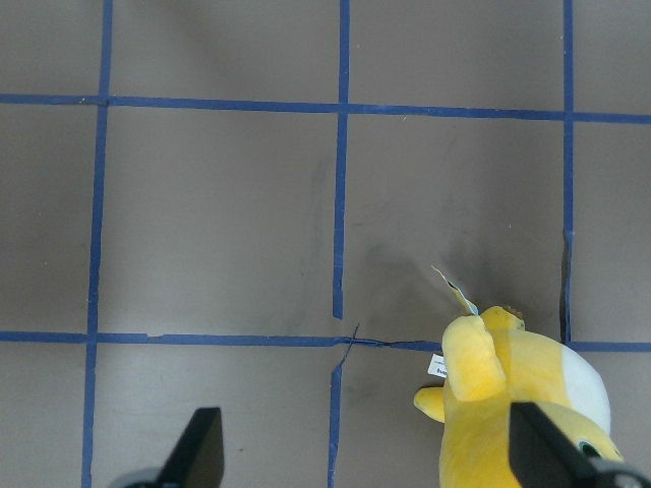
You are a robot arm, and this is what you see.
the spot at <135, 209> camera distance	47 cm
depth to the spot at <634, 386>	47 cm
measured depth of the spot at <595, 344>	48 cm
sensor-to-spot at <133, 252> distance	47 cm
